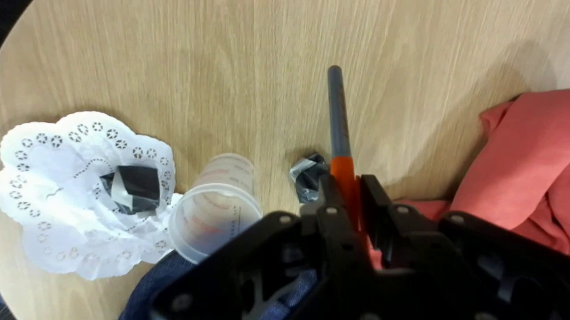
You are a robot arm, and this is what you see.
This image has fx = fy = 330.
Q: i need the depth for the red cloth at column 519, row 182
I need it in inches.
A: 14 in.
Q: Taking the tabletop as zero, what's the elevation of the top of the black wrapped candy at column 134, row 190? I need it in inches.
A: 2 in.
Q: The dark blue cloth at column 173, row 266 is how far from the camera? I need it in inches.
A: 17 in.
